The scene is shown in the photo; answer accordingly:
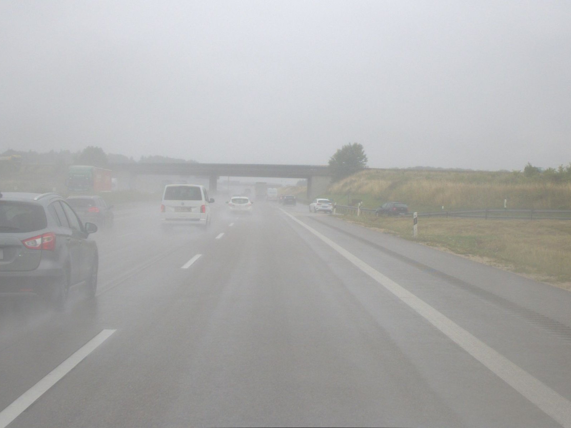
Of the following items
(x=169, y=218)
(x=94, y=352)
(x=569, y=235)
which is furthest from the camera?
(x=169, y=218)

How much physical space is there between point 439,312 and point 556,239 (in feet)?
91.6

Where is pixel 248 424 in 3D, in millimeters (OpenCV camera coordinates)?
(-238, 1359, 7936)

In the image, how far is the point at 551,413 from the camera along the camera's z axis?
8606 mm

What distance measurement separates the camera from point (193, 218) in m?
47.6

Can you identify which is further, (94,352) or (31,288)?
(31,288)

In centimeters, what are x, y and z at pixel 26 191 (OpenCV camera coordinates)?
(-289, -25, 1365)

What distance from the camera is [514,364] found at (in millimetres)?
11015

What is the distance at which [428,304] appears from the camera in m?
17.0

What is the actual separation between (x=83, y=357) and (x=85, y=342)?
969 millimetres

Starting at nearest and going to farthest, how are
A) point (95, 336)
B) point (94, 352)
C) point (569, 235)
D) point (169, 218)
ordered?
point (94, 352) → point (95, 336) → point (569, 235) → point (169, 218)

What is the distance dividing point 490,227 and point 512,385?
46047 millimetres

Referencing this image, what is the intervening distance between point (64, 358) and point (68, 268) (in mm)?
2555

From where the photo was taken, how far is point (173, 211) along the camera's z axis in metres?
47.7

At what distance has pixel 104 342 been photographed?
12332mm

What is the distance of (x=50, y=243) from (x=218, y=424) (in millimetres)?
6035

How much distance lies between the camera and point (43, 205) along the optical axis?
44.7ft

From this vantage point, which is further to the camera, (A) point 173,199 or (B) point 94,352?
(A) point 173,199

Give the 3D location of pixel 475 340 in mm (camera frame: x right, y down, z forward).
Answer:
(1997, 1323, 12860)

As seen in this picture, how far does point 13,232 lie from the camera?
13496 millimetres

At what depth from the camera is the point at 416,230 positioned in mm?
45990

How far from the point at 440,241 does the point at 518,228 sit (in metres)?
15.0
